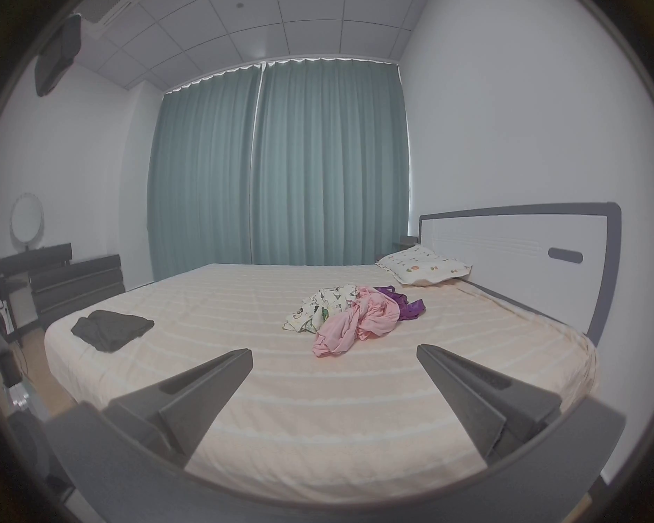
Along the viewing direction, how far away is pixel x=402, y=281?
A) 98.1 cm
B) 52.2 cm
A
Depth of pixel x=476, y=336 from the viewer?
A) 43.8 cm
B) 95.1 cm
A
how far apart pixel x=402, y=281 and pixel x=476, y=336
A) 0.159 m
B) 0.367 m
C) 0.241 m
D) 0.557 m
D
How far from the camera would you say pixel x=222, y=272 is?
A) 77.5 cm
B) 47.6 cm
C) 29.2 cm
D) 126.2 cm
D
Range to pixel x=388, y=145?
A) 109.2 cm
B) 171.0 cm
B
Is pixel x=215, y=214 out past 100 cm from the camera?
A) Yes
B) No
A
